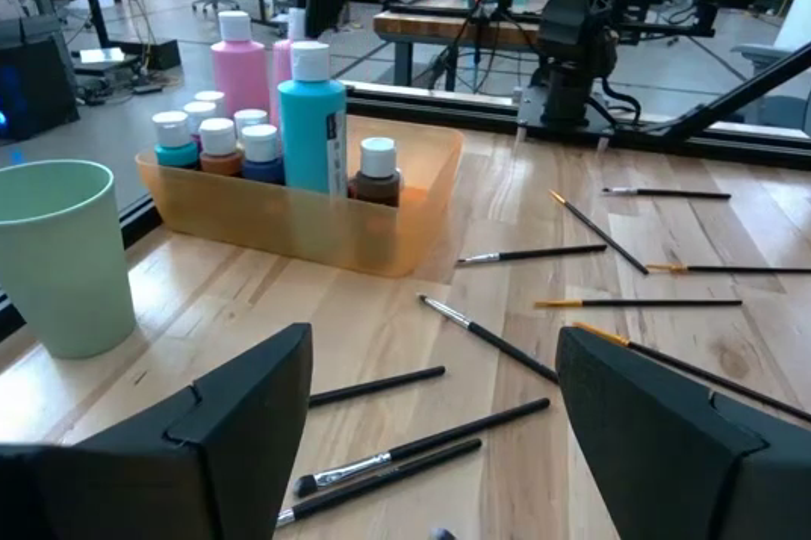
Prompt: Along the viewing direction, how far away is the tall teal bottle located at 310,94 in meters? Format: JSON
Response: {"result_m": 0.336}

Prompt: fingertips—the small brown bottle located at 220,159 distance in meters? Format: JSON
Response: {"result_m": 0.332}

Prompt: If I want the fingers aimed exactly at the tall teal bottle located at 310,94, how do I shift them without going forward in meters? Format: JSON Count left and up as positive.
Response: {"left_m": 0.068, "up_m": 0.055}

